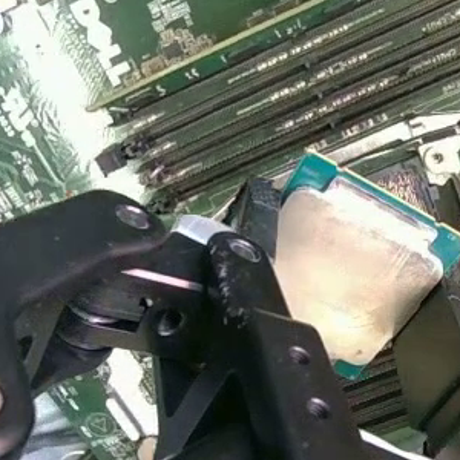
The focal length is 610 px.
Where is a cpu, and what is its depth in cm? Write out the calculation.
Location: (358, 261)
Endpoints: (283, 191), (412, 313)
Apparent size = √((412 − 283)² + (313 − 191)²) = 178 px
Physical size ≈ 4.4 cm
Depth = focal length × physical size / apparent size = 610 × 4.4 / 178 = 15.1 cm
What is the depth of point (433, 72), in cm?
19.5
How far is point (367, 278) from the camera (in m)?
0.144
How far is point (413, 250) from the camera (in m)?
0.142
